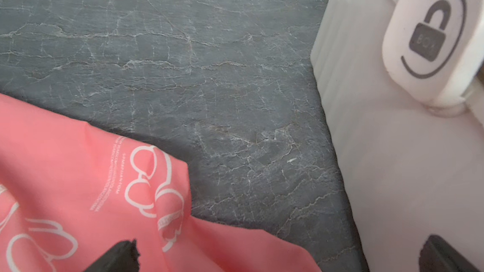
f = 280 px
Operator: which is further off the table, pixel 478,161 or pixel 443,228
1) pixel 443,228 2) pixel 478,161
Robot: 2) pixel 478,161
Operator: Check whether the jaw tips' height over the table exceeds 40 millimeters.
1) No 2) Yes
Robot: 2) Yes
